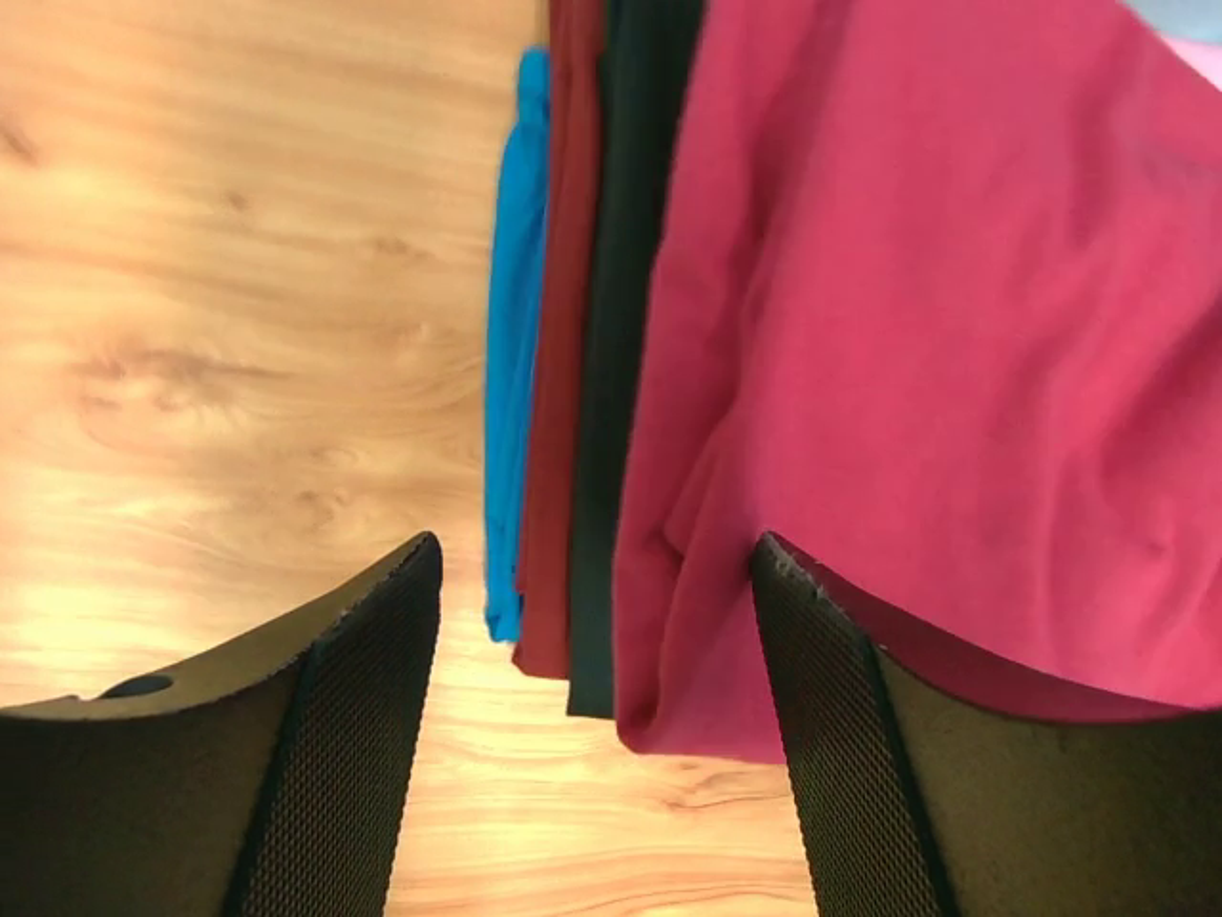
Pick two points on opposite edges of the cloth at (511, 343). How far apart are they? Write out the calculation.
True size: about 18.3 cm
Opposite edges: (493, 638), (529, 51)
Size in the image = sqrt((529 - 493)^2 + (638 - 51)^2) = 588 px
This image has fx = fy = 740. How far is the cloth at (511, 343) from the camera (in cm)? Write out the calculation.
Depth = focal length * true size / size in the image = 740 * 18.3 / 588 = 23.0 cm
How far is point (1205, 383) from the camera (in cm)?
19.8
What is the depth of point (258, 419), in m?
0.220
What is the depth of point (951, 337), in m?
0.176
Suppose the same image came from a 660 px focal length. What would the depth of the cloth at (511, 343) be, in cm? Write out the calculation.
Depth = focal length * true size / size in the image = 660 * 18.3 / 588 = 20.5 cm
